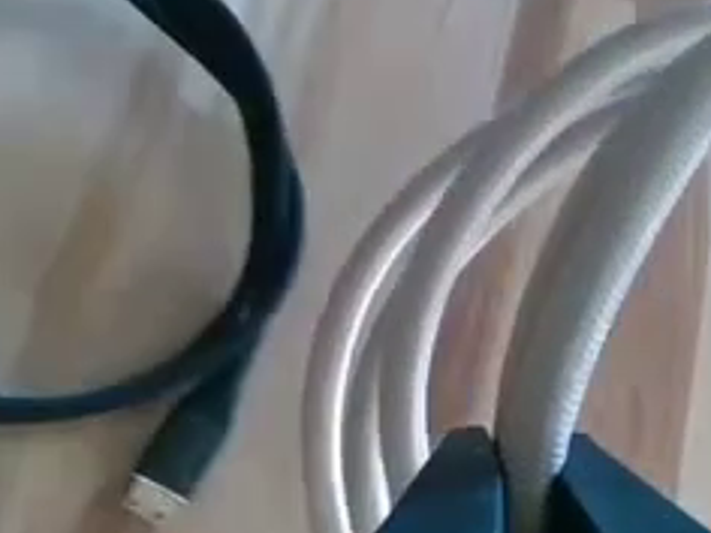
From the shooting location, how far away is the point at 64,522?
219mm

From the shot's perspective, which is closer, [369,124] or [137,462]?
[137,462]

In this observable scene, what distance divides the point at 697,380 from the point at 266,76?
16.3cm

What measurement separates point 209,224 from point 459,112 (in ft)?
0.288

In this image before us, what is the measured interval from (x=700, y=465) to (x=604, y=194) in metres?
0.224

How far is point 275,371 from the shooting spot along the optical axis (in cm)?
24.8

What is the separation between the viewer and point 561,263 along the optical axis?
0.094m

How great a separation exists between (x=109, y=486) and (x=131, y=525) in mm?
10

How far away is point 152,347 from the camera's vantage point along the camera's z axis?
9.35 inches

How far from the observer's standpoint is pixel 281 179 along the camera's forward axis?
0.245 meters

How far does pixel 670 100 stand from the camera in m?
0.095

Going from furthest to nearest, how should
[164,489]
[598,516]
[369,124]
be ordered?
1. [369,124]
2. [164,489]
3. [598,516]

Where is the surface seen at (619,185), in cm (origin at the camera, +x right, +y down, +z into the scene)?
(2.6, -0.8, 9.4)

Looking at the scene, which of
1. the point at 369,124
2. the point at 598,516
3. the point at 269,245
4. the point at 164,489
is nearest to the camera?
the point at 598,516

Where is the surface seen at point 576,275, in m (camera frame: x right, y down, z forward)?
(0.022, 0.001, 0.093)

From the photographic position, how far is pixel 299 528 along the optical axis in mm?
238

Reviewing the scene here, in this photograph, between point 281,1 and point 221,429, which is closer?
point 221,429

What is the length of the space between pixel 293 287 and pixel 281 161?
0.109ft

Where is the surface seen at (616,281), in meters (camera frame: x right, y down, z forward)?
(0.025, 0.001, 0.093)

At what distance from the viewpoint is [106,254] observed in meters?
0.240

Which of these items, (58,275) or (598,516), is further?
(58,275)

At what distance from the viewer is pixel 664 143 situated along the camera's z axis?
0.094 meters

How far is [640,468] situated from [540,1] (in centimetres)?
15.4
